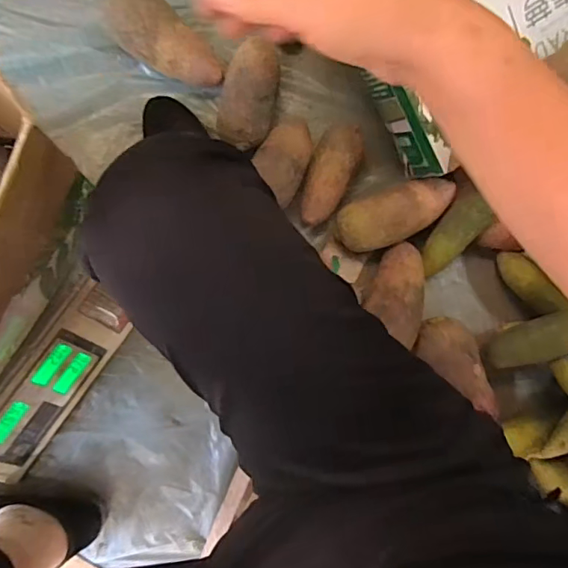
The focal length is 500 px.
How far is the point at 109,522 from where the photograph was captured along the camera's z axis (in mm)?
673

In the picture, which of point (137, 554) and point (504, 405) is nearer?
point (137, 554)

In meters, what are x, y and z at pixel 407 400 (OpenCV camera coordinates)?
(0.093, 0.087, 0.370)

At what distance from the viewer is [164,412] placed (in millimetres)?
673

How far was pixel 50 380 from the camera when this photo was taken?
61.9 centimetres

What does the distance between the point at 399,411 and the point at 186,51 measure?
55.6 centimetres

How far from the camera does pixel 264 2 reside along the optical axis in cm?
24.6

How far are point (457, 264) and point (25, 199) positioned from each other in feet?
1.928

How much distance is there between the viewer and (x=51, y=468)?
66.5 centimetres

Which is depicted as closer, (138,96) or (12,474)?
(12,474)

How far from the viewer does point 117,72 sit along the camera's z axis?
711 mm

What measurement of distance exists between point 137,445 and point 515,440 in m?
0.529

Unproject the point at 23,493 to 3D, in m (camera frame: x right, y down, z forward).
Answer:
(-0.345, 0.278, 0.659)

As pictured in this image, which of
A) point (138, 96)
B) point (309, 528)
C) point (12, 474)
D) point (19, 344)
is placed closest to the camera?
point (309, 528)

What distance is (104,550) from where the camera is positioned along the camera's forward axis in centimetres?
66.6

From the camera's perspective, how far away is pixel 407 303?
0.661m

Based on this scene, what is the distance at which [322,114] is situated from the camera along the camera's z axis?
746mm

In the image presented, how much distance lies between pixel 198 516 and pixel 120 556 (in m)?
0.114

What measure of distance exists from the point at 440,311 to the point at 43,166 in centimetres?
58.6

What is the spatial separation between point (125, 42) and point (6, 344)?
1.351 ft

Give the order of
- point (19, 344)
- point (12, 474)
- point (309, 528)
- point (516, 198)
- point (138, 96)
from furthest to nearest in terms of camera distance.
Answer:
1. point (138, 96)
2. point (12, 474)
3. point (19, 344)
4. point (309, 528)
5. point (516, 198)

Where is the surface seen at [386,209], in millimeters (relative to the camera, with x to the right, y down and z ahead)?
(137, -99, 660)

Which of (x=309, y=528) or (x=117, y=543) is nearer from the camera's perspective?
(x=309, y=528)
